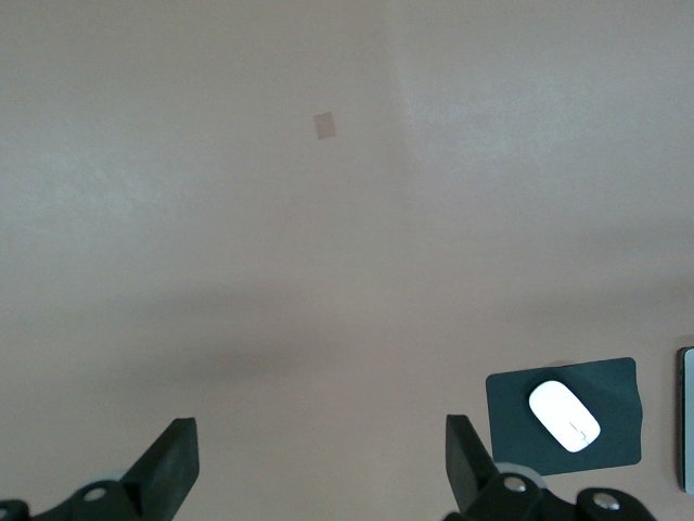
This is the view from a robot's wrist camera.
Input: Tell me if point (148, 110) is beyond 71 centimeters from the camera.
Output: No.
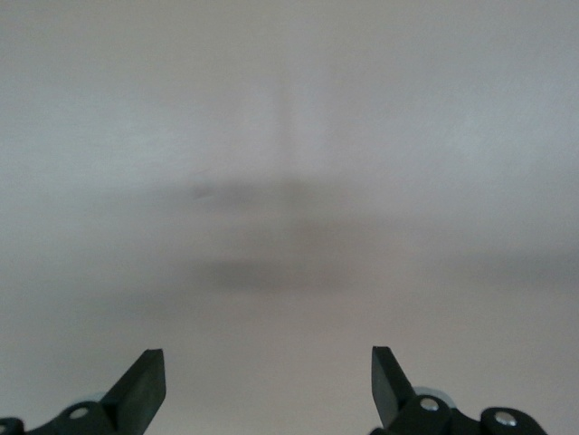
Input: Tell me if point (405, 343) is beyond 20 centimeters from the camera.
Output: Yes.
